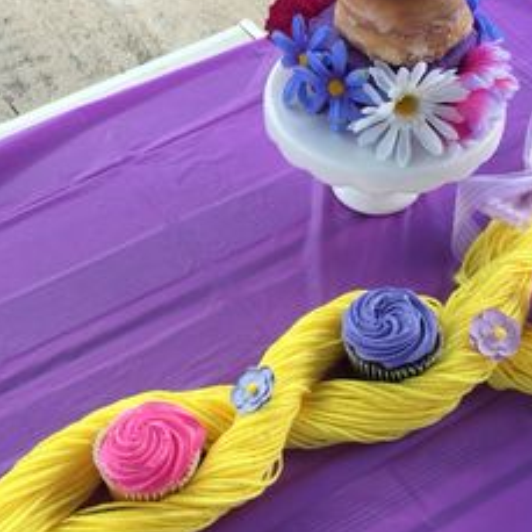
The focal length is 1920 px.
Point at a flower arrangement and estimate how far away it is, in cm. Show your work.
Location: (382, 87)
Opposite edges: (270, 38), (498, 114)
Span in the image = √((498 − 270)² + (114 − 38)²) = 240 px
True span ≈ 17.0 cm
Distance = focal length × true span ÷ span in the image = 1920 × 17.0 ÷ 240 = 136.0 cm
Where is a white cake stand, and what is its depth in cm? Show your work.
Location: (358, 161)
Opposite edges: (268, 131), (465, 177)
Span in the image = √((465 − 268)² + (177 − 131)²) = 202 px
True span ≈ 14.5 cm
Distance = focal length × true span ÷ span in the image = 1920 × 14.5 ÷ 202 = 137.8 cm
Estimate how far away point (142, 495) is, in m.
1.255
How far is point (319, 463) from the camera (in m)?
1.312
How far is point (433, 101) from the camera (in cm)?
134.1
